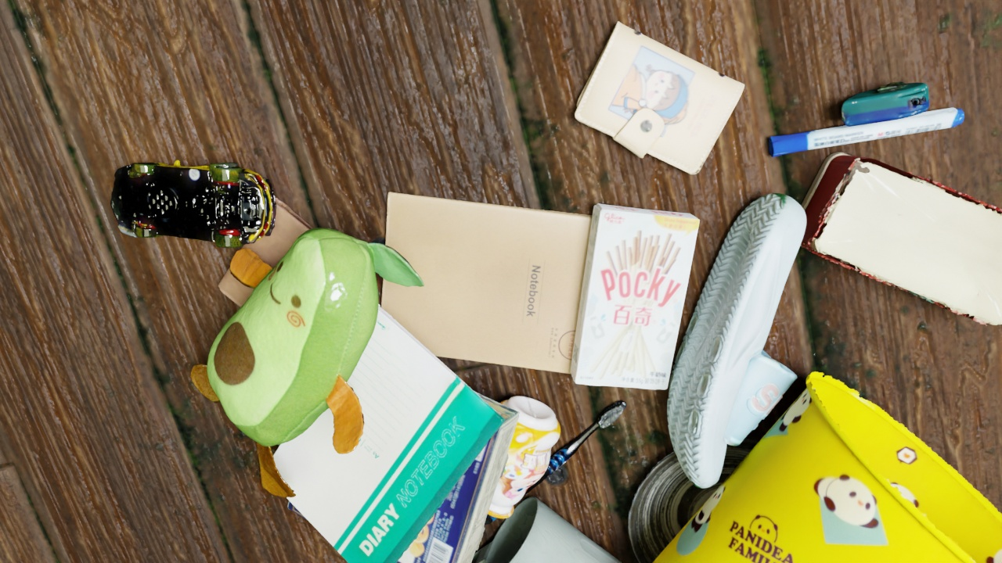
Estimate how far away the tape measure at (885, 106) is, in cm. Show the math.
Edge pixels: (841, 110), (928, 95)
True size across the view ≈ 6.8 cm
Size in the image = √((928 - 841)² + (110 - 95)²) = 88 px
Focal length ≈ 720 px
Distance from the camera = focal length · true size / size in the image = 720 · 6.8 / 88 = 55.6 cm
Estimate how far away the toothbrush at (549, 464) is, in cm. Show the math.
Edge pixels: (487, 522), (624, 401)
True size across the view ≈ 17.3 cm
Size in the image = √((624 - 487)² + (522 - 401)²) = 183 px
Distance from the camera = focal length · true size / size in the image = 720 · 17.3 / 183 = 68.1 cm
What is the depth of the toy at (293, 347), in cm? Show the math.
Edge pixels: (408, 262), (262, 483)
True size across the view ≈ 21.4 cm
Size in the image = √((408 - 262)² + (483 - 262)²) = 265 px
Distance from the camera = focal length · true size / size in the image = 720 · 21.4 / 265 = 58.1 cm
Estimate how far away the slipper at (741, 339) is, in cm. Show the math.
Edge pixels: (785, 194), (687, 478)
True size across the view ≈ 24.6 cm
Size in the image = √((785 - 687)² + (478 - 194)²) = 300 px
Distance from the camera = focal length · true size / size in the image = 720 · 24.6 / 300 = 59.0 cm
